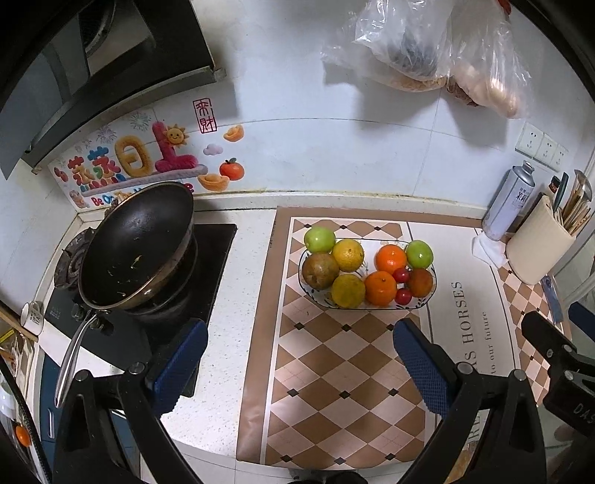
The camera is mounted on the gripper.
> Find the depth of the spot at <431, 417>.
268 mm.
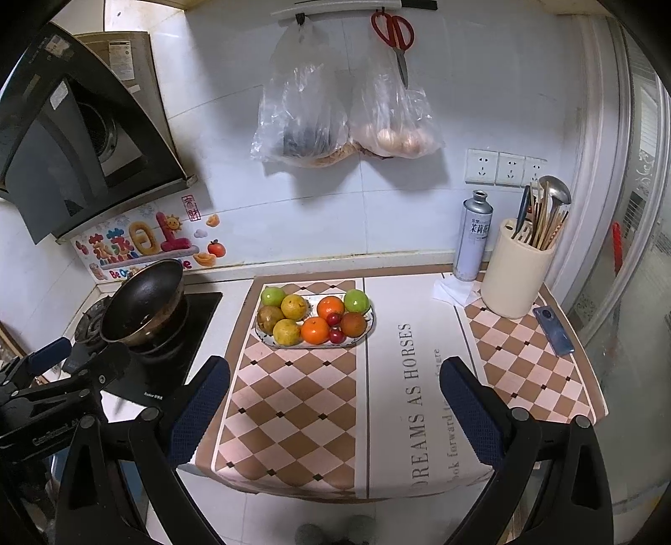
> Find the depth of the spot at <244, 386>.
511 mm.
